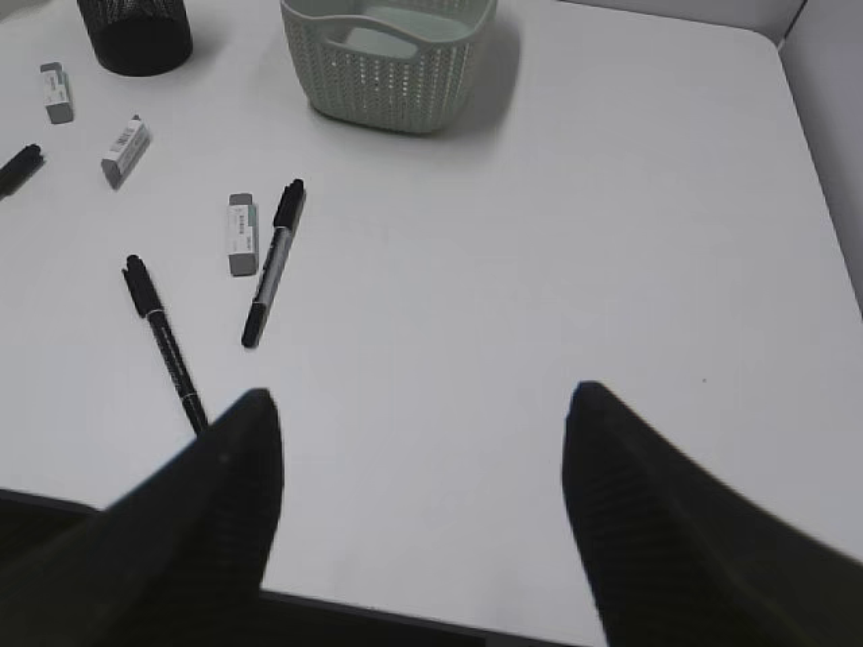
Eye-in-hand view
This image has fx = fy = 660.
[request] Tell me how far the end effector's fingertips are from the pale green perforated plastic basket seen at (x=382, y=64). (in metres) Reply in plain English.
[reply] Roughly 0.386 meters.
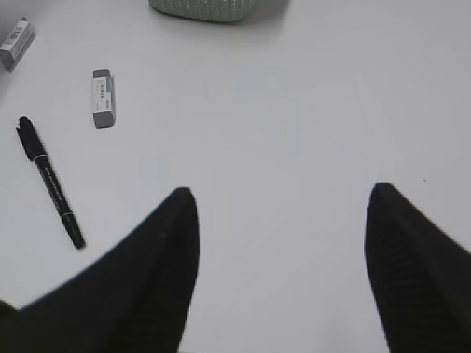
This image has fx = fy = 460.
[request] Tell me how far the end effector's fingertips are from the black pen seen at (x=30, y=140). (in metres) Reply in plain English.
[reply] Roughly 0.339 meters.
